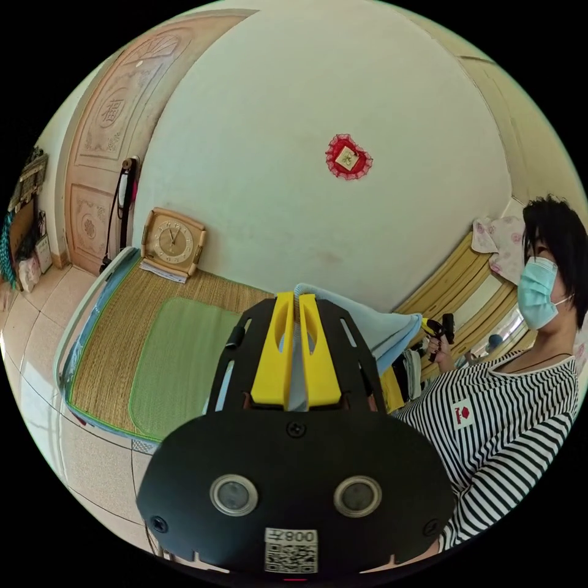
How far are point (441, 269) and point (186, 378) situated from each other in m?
2.46

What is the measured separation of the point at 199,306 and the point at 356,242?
1.18m

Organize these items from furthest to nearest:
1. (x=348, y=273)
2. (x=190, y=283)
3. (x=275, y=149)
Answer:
(x=348, y=273)
(x=190, y=283)
(x=275, y=149)

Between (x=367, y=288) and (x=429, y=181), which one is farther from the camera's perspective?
(x=367, y=288)

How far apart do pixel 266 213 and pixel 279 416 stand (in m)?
1.08

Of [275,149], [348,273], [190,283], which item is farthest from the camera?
[348,273]

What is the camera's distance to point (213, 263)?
1.12 metres

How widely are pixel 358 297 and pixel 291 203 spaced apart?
3.738 feet

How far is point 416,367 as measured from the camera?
1.28m

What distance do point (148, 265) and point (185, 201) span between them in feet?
1.57

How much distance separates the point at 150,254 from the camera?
2.872 ft

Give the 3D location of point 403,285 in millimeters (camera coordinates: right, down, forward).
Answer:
(1217, -151, 1714)

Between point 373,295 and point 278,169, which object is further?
point 373,295

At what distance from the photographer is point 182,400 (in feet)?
1.93

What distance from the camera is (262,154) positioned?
716 mm

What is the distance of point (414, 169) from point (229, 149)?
3.952ft

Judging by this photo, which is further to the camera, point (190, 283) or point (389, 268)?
point (389, 268)

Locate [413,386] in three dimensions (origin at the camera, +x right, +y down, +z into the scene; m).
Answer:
(1.002, 0.737, 1.149)

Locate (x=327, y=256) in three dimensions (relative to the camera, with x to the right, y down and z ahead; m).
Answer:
(0.250, -0.324, 1.267)

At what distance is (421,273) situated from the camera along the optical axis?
63.69 inches

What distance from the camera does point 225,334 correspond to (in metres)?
0.93

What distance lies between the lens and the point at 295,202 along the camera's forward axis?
37.26 inches

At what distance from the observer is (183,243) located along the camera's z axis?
2.993 ft
